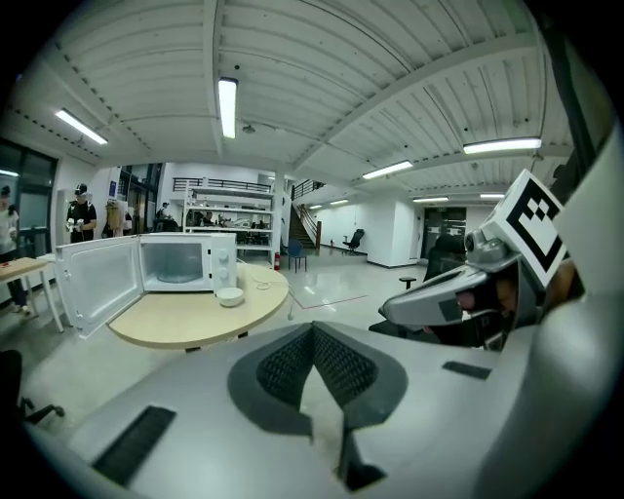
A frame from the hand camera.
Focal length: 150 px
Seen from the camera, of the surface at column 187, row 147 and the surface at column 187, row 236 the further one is the surface at column 187, row 147.
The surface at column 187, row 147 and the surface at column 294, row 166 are 2.74 meters apart.
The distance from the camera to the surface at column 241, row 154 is 3.13 meters.
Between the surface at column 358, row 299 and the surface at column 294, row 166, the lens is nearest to the surface at column 358, row 299.
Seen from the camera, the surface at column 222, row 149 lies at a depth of 2.64 meters.
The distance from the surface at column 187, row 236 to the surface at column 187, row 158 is 3.85 meters.
